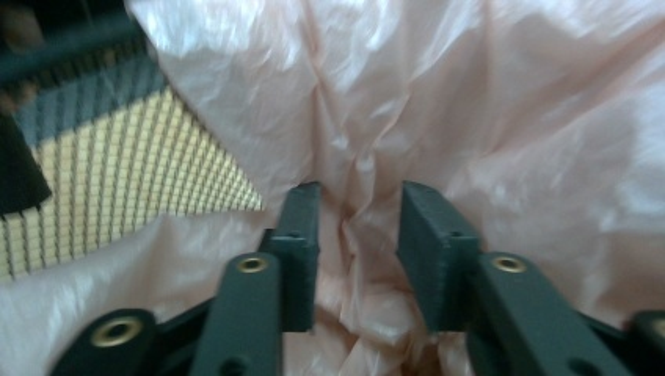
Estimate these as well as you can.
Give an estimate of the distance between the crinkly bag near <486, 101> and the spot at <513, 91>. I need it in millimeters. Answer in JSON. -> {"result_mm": 6}
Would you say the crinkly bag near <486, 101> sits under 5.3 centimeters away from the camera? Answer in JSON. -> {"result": false}
